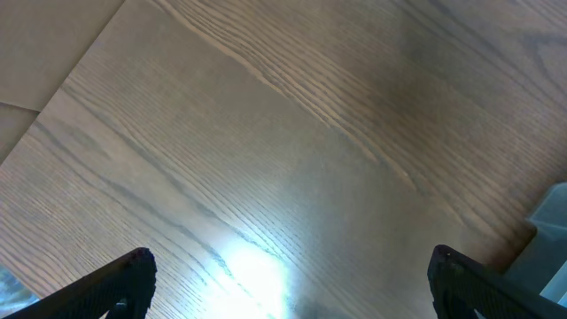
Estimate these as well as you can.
- Based on this photo, what's the distance between the spot at (x=302, y=107) and the spot at (x=180, y=278) in mm? No need to be exact.
- About 293 millimeters
- How far off is the spot at (x=15, y=57) from whoever took this picture in mm? No need to be exact.
- About 378 millimeters
- Give me the depth of the spot at (x=499, y=131). Use mm. No need to be exact.
- About 378 millimeters
- Distance, the spot at (x=499, y=131) to the spot at (x=15, y=57) in mm? No need to be exact.
- About 649 millimeters
- Distance from camera: which is greater, the spot at (x=34, y=151) or the spot at (x=419, y=306)?
- The spot at (x=34, y=151)
- How far off is the spot at (x=302, y=107) from whoever took this picture in mm? No need to be exact.
- About 403 millimeters
